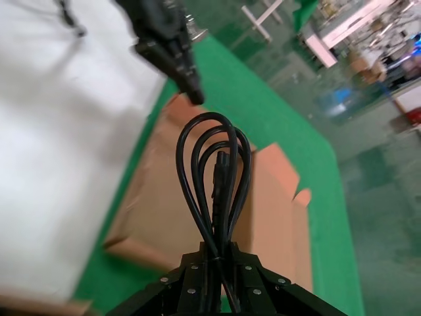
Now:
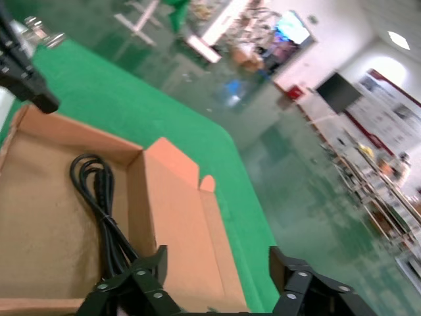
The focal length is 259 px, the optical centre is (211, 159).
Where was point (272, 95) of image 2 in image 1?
[386, 113]
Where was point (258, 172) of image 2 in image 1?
[346, 193]
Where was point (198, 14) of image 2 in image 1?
[325, 12]
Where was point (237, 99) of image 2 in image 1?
[343, 109]
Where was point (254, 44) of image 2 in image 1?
[381, 52]
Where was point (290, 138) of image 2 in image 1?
[395, 166]
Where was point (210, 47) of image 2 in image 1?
[329, 49]
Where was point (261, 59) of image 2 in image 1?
[385, 70]
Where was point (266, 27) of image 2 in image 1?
[403, 34]
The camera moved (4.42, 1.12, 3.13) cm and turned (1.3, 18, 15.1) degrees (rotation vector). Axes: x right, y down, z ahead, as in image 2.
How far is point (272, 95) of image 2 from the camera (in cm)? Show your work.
In image 1: (386, 113)
Lens distortion: small
Corrected for the turn = (386, 113) rotated by (-1.3, -18, -15.1) degrees = (272, 96)
Parallax in y = 96 - 95 = 1 px, too small to triangulate
Depth ~ 571.4 cm
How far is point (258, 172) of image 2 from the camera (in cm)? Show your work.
In image 1: (346, 193)
Lens distortion: small
Corrected for the turn = (346, 193) rotated by (-1.3, -18, -15.1) degrees = (260, 172)
Parallax in x = 260 - 258 = 2 px, too small to triangulate
Depth ~ 284.2 cm
